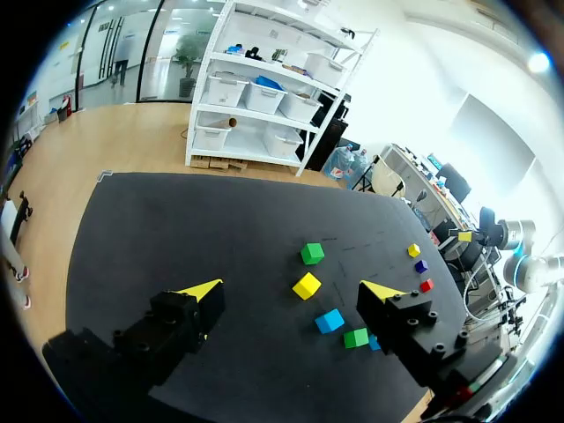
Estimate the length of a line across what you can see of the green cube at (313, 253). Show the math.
Physical span ≈ 4.1 cm
Endpoints: (301, 253), (323, 253)
Apparent span = 323 - 301 = 22 px
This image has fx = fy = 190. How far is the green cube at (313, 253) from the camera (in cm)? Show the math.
Depth = focal length * physical span / apparent span = 190 * 4.1 / 22 = 35.4 cm
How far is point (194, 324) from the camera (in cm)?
6.5
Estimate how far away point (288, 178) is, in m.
1.841
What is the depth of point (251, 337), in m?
0.216
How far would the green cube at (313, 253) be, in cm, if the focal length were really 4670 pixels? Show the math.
Depth = focal length * physical span / apparent span = 4670 * 4.1 / 22 = 870.3 cm
